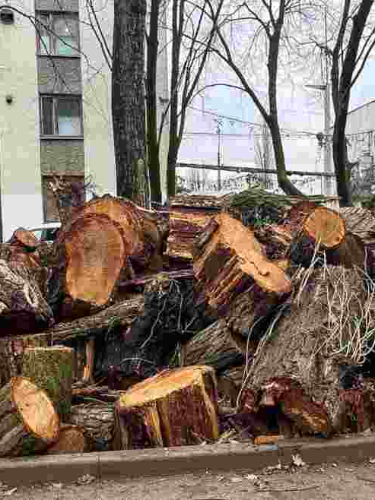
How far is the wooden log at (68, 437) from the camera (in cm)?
389.5
